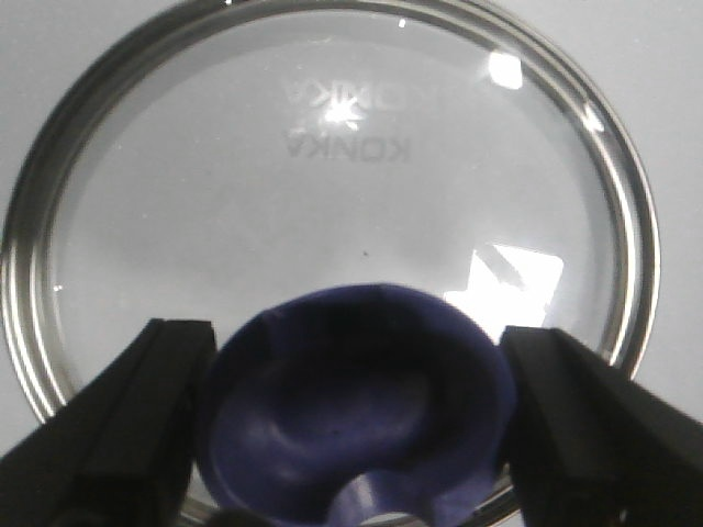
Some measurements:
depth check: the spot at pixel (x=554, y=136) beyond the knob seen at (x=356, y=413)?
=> Yes
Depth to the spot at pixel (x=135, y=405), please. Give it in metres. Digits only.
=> 0.081
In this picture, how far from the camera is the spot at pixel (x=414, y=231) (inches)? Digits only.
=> 6.0
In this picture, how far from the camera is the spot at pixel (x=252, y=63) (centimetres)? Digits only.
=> 13.6
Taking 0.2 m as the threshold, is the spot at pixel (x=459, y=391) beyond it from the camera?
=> No
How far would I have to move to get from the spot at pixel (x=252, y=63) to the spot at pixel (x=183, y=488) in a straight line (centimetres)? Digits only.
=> 9.8
